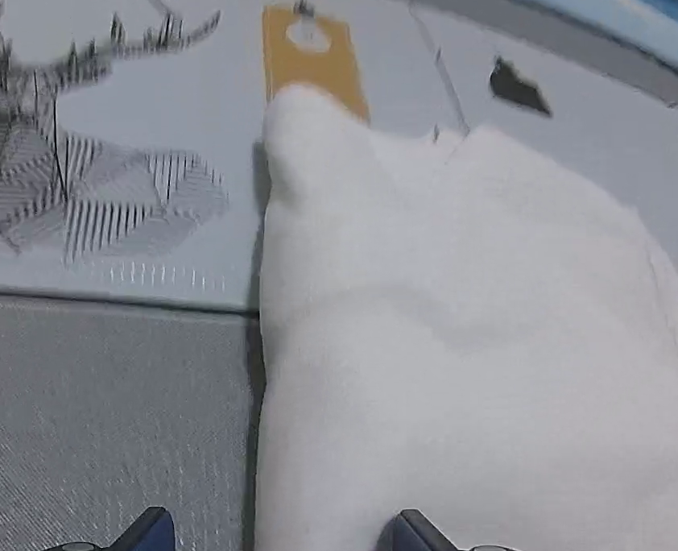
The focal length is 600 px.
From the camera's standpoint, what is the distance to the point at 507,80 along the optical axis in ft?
1.437

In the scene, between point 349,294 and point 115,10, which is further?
point 115,10

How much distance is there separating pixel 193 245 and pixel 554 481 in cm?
16.7

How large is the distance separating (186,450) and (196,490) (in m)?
0.014

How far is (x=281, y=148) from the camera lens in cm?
23.4

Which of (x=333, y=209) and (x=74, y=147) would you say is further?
(x=74, y=147)

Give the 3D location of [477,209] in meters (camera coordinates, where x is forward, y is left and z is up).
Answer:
(0.242, -0.057, 0.028)

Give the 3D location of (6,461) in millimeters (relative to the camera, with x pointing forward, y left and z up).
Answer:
(169, 110, -58)

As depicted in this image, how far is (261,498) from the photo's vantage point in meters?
0.161

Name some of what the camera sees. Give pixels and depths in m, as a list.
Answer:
- small white garment [473,338]: 0.198 m

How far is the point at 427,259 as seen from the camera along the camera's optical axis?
8.38 inches

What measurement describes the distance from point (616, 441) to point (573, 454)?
0.022 metres

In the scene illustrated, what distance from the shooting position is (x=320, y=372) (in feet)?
0.573

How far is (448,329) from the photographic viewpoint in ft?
0.643

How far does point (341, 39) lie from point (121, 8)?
0.143 m

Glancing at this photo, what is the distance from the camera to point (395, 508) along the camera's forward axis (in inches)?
6.22

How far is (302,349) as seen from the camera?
0.180 meters

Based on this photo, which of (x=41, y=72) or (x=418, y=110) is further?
(x=418, y=110)
